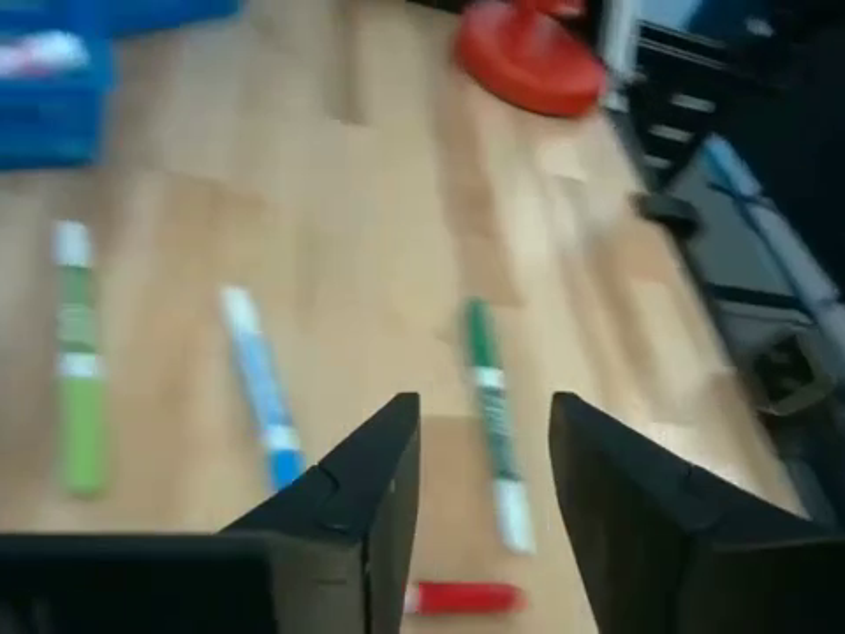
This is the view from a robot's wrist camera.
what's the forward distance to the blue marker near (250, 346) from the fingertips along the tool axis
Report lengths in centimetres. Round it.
15 centimetres
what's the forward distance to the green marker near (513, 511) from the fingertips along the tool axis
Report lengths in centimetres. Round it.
11 centimetres
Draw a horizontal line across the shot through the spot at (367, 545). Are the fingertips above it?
yes
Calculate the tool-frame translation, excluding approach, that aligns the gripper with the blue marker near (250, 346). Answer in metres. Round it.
left 0.10 metres, then down 0.05 metres
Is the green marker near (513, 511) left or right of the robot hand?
right
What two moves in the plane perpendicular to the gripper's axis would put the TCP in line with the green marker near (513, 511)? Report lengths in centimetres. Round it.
right 2 centimetres, then down 11 centimetres
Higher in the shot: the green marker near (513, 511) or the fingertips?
the fingertips
